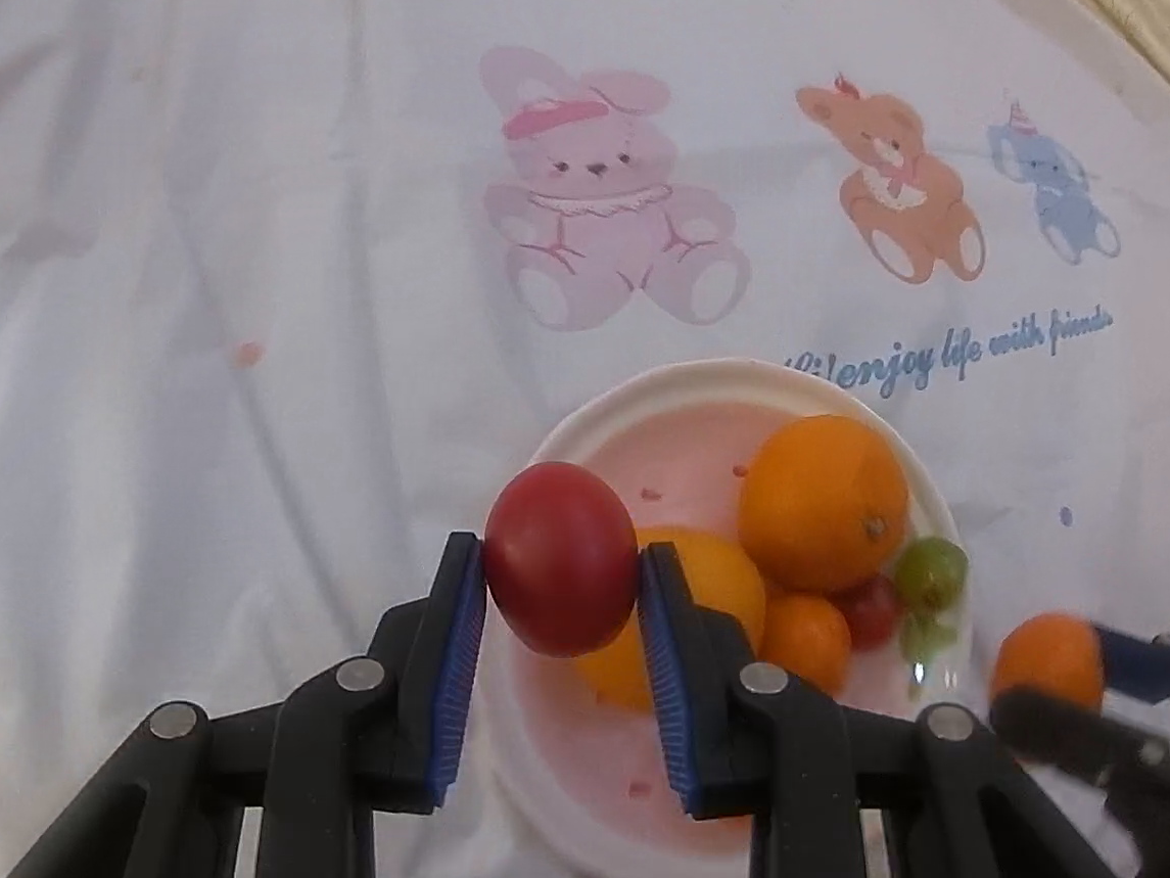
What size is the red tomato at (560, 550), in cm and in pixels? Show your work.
Actual size ≈ 3.7 cm
Opposite edges: (560, 462), (560, 656)
Size in the image = 656 - 462 = 194 px
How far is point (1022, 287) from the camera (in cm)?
28.2
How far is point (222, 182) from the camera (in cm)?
22.8
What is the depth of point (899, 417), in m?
0.25
